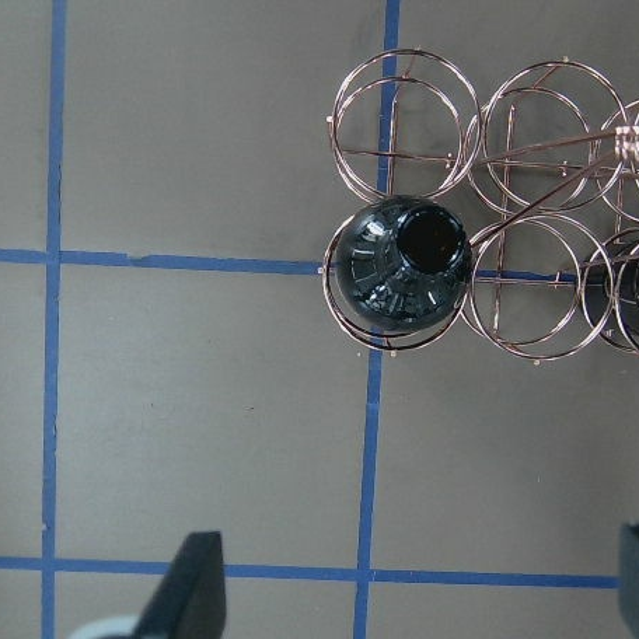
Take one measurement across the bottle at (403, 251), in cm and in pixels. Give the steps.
Actual size ≈ 6.8 cm
Edge pixels: (403, 196), (403, 331)
Apparent size = 331 - 196 = 135 px
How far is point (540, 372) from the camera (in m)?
0.501
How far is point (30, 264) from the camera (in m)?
0.482
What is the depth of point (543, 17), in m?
0.480
